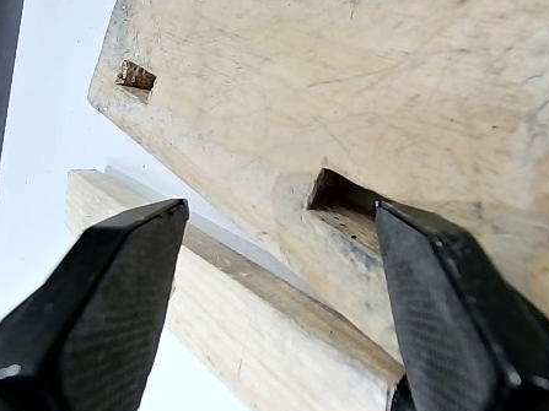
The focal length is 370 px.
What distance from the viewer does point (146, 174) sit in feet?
0.622

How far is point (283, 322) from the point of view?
0.117m

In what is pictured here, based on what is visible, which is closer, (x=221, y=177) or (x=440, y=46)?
(x=440, y=46)

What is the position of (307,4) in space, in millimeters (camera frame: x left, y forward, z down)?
(-11, 117, -65)

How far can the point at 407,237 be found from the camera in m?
0.072

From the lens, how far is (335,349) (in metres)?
0.104

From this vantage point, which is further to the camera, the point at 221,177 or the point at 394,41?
the point at 221,177

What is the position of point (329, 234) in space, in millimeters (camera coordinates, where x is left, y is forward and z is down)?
(-16, 105, 8)

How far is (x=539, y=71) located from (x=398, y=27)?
3.7 centimetres

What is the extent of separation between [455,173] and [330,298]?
4.8 cm

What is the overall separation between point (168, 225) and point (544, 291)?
0.083m

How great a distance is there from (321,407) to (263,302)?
35 mm

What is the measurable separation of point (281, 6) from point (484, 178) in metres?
0.086

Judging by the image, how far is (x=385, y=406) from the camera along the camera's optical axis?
0.303 feet

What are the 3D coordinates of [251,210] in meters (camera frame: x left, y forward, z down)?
(0.008, 0.126, 0.002)

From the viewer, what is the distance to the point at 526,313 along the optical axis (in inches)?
2.15

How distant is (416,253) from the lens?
0.225 ft

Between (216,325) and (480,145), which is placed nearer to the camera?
(480,145)

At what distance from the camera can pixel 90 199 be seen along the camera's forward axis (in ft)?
0.656

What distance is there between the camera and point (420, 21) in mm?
95

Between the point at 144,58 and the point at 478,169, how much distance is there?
0.152 m
